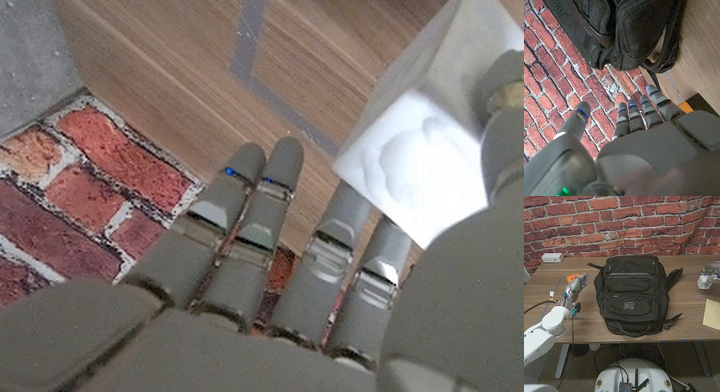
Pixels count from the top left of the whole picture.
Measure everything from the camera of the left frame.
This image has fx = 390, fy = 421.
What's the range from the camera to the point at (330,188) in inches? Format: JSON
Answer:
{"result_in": 15.7}
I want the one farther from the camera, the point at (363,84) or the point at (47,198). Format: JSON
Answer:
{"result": "point at (47,198)"}
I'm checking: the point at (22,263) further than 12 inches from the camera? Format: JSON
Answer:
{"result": true}
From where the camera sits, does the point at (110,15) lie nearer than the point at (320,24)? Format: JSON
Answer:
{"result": false}
